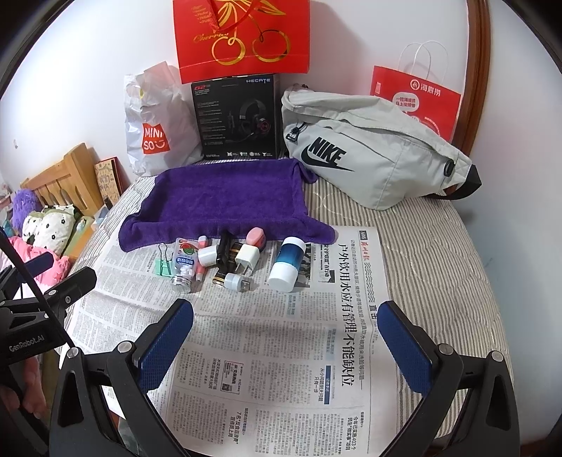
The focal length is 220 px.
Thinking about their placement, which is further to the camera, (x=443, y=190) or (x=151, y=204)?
(x=443, y=190)

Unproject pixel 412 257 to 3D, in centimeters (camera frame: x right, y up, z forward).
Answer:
(21.9, -3.2, 32.7)

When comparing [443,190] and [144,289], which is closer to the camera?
[144,289]

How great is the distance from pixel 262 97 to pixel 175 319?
1.632 ft

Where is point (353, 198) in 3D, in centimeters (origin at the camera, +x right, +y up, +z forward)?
(13.9, 8.3, 42.6)

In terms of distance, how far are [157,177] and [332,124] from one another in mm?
435

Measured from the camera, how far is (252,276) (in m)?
0.313

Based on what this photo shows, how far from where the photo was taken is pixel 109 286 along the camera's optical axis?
0.938ft

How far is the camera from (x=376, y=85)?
15.26 inches

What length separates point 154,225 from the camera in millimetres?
340

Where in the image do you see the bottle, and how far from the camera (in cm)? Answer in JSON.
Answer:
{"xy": [285, 263], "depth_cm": 28.6}

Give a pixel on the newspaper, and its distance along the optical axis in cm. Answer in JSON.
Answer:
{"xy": [267, 352], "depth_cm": 23.1}

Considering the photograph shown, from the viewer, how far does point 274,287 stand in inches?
11.45

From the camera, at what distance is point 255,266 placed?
0.325 metres

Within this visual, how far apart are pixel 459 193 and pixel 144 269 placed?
0.679 metres

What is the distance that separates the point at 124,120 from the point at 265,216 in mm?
704

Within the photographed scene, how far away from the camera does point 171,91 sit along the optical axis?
38.2cm

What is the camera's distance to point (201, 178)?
1.576 feet

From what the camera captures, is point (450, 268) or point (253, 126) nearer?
point (450, 268)
